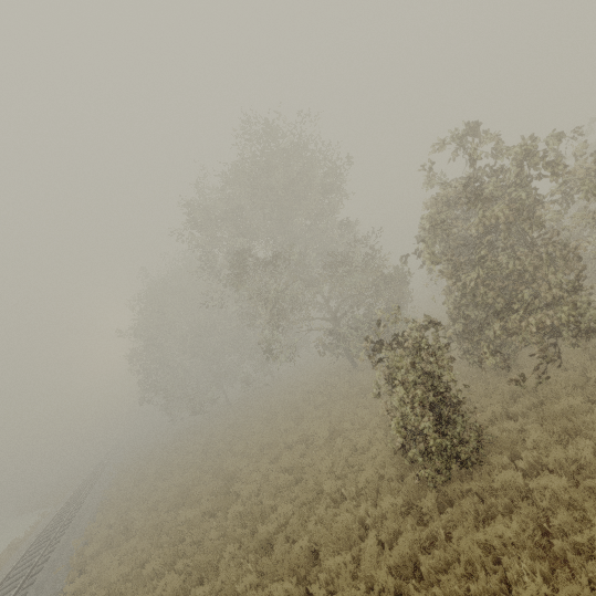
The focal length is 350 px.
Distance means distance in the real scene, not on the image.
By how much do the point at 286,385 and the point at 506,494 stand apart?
27.8 metres

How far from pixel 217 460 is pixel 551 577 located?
18175 millimetres

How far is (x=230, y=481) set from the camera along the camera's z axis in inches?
629

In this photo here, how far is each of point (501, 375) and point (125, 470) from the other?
3381 cm

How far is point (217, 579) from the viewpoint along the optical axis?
30.1 ft

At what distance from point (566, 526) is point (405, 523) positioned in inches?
119

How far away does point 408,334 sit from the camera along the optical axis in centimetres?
911

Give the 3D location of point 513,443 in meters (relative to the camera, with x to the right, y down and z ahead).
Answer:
(4.91, 3.31, 8.08)

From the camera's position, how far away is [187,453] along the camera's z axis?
87.2 ft

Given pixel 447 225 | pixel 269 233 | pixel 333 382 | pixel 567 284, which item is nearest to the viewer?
pixel 567 284

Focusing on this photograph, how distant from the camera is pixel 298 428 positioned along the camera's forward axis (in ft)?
58.8

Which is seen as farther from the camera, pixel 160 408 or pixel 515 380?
pixel 160 408

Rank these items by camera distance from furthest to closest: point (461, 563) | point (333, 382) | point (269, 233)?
point (333, 382)
point (269, 233)
point (461, 563)

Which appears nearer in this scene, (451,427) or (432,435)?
(432,435)

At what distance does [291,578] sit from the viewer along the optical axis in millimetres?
7466

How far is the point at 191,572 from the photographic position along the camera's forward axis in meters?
10.6

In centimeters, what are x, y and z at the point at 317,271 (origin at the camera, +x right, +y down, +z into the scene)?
(126, -171, 2230)

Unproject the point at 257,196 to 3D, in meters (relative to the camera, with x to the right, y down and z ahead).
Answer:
(-2.47, -6.18, 21.25)

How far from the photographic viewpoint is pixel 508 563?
5.60 metres

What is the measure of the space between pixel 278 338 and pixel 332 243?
9.04 m
